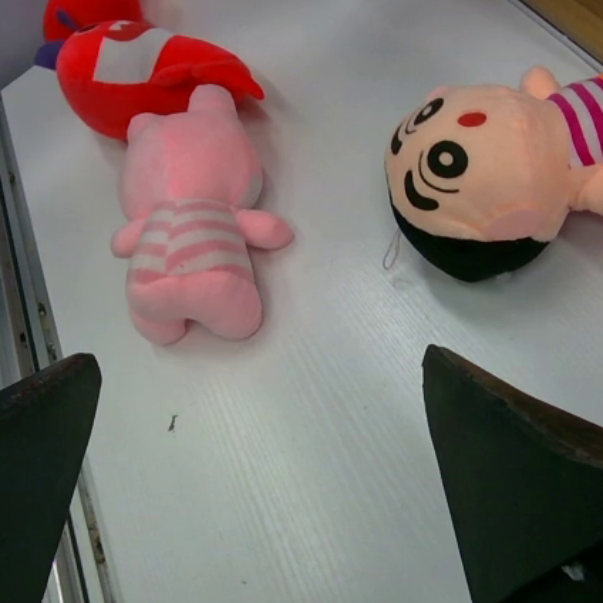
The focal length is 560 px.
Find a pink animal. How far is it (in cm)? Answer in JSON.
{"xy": [192, 178], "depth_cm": 39.7}
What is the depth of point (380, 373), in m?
0.346
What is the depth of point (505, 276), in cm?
34.3
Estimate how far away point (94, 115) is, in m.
0.506
